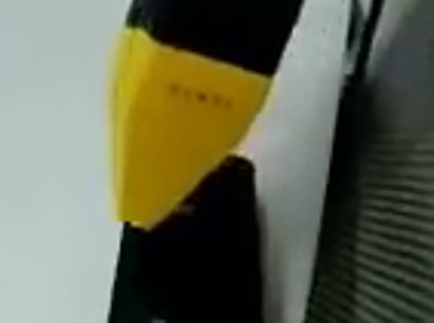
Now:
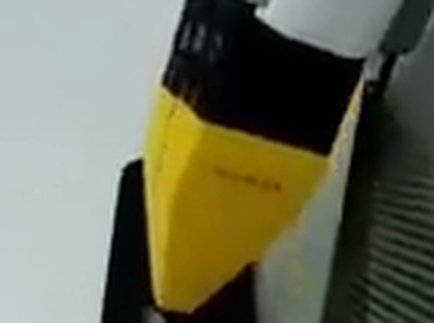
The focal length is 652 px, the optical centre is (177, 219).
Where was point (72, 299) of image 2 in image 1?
[64, 288]
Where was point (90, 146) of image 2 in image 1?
[78, 143]
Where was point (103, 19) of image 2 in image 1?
[86, 24]
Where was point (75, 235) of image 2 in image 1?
[65, 228]
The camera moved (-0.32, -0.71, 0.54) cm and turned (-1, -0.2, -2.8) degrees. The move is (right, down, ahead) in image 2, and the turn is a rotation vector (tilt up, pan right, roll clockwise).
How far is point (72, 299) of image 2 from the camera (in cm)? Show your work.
Match in image 1: (64, 288)
Lens distortion: small
Corrected for the turn = (64, 288) rotated by (1, 0.2, 2.8) degrees = (64, 271)
Shift in y = 271 - 299 = -28 px
Pixels from centre = 271 - 219 = 52 px
Depth = (focal length × move down - pixels from centre × move ahead) / shift = (652 × (-0.71) - 52 × 0.54) / (-28) = (-462.92 - 28.08) / (-28) = -491 / (-28) = 17.5 cm
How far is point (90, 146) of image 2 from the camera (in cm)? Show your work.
Match in image 1: (78, 143)
Lens distortion: small
Corrected for the turn = (78, 143) rotated by (1, 0.2, 2.8) degrees = (84, 127)
Shift in y = 127 - 146 = -19 px
Pixels from centre = 127 - 219 = -92 px
Depth = (focal length × move down - pixels from centre × move ahead) / shift = (652 × (-0.71) - (-92) × 0.54) / (-19) = (-462.92 - (-49.68)) / (-19) = -413.24 / (-19) = 21.7 cm
